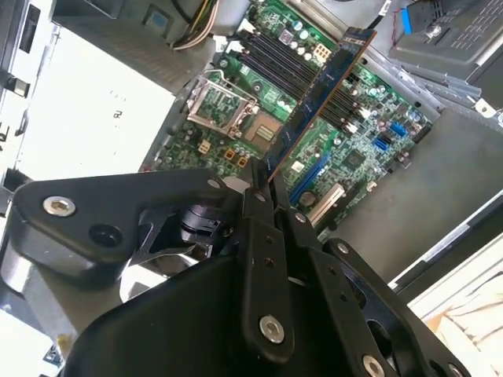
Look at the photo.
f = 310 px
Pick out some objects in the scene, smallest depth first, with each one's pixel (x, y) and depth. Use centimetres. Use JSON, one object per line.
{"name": "green computer motherboard", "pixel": [236, 108], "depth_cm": 34.3}
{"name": "beige cloth", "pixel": [472, 328], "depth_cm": 82.6}

